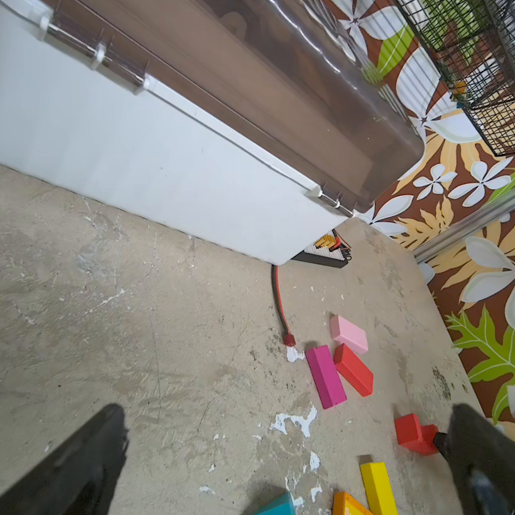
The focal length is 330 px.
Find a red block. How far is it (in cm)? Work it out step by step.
Position in the image: (349, 365)
Edge pixels: (335, 349), (372, 391)
Size in the image = √((372 − 335)² + (391 − 349)²) = 56 px
Real size ≈ 6.8 cm
Depth = focal length × real size / size in the image = 330 × 6.8 / 56 = 40.1 cm
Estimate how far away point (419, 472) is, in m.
0.423
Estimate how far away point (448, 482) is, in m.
0.457
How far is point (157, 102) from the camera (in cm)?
21.8
